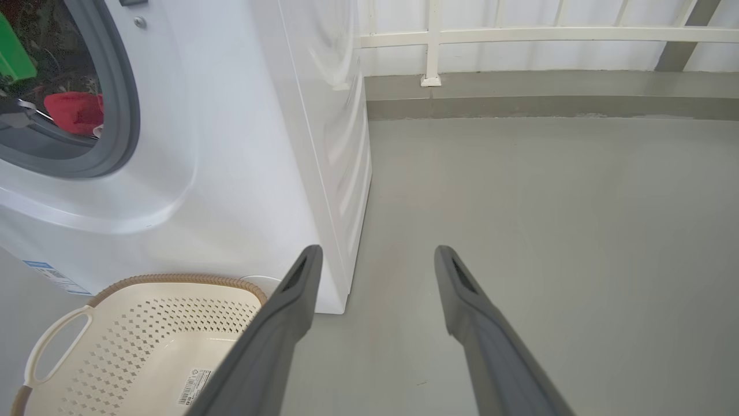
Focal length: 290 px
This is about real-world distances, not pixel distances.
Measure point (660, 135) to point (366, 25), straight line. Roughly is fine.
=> 987 millimetres
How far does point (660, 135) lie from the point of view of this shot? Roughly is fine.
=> 805 millimetres
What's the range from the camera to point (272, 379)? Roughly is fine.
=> 62 millimetres
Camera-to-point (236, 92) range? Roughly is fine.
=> 224 millimetres
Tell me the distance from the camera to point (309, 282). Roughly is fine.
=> 85 millimetres
